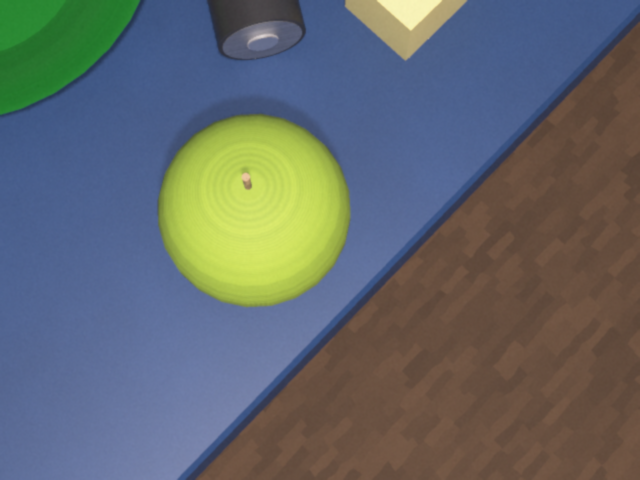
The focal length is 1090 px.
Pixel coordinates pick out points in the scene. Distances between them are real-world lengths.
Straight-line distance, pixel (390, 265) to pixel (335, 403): 0.898 m.
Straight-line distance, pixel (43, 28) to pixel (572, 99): 1.040 m.
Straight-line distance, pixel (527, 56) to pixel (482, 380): 0.906 m.
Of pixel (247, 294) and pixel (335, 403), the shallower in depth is pixel (247, 294).
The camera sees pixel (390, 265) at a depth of 0.398 m.
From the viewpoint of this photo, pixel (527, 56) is 0.414 m away.
